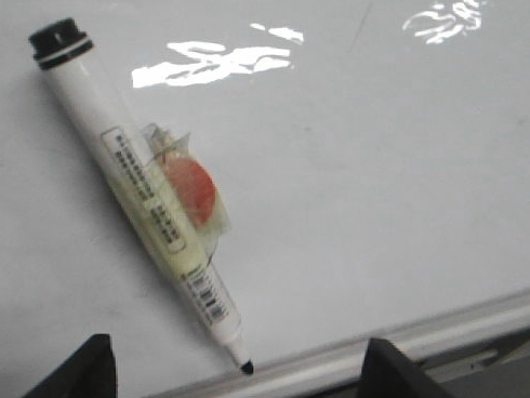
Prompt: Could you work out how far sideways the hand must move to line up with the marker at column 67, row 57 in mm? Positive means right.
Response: -41

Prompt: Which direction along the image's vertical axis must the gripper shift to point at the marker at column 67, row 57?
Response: up

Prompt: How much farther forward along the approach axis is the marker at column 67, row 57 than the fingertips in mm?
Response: 38

